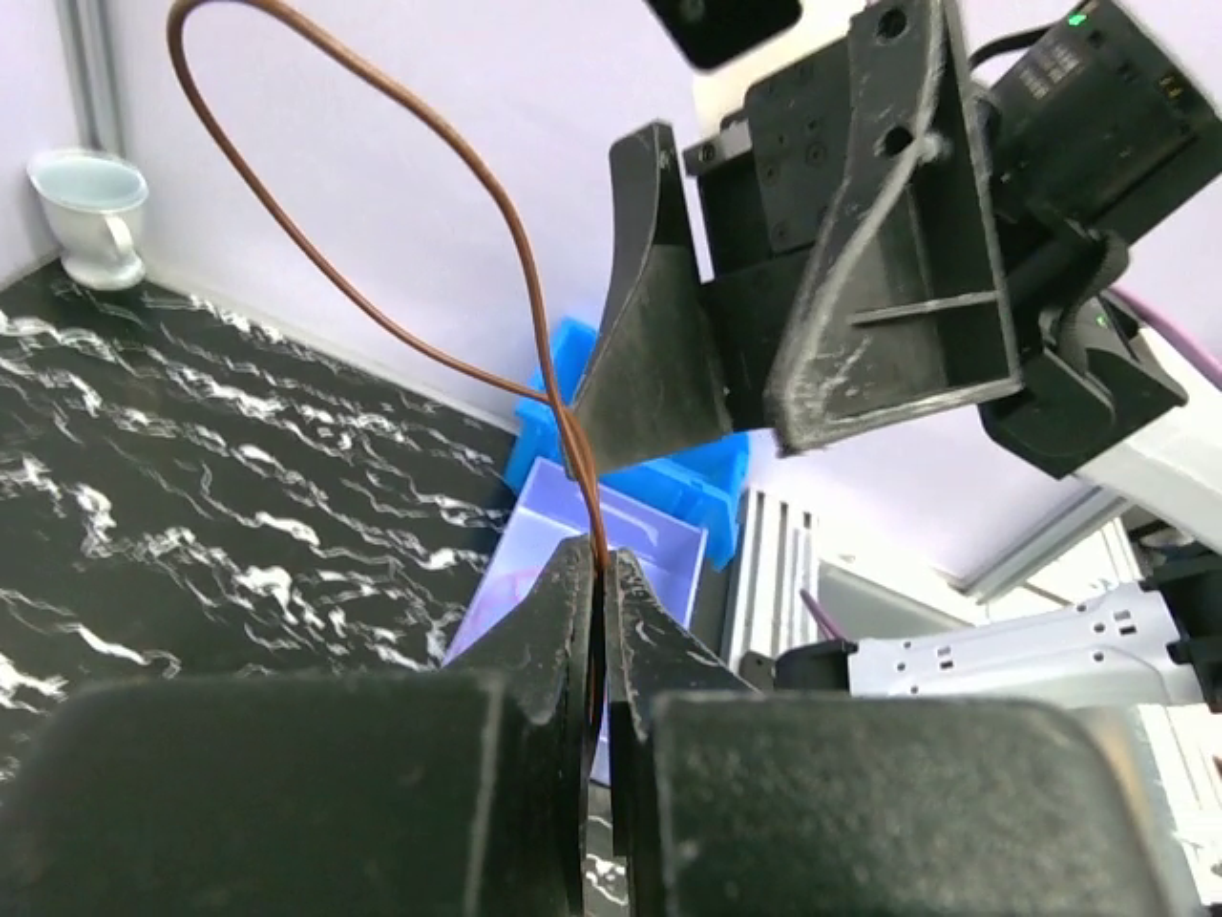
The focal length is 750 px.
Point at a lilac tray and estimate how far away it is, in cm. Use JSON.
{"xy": [548, 514], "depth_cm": 71.1}
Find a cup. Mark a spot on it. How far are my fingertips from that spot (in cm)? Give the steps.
Where the fingertips would meet: at (604, 562), depth: about 14.9 cm
Cup: at (96, 191), depth: about 67.9 cm
Forward = object depth - fingertip depth = 67.9 - 14.9 = 53.0 cm
Right of the fingertips: about -47.5 cm
Down from the fingertips: about -27.2 cm
Straight-line distance = sqrt(forward^2 + right^2 + down^2) = sqrt(53.0^2 + (-47.5)^2 + (-27.2)^2) = 76.2 cm
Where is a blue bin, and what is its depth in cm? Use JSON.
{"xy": [694, 486], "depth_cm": 65.5}
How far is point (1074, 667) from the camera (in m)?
0.432
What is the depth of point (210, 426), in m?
0.653
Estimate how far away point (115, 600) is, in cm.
53.2
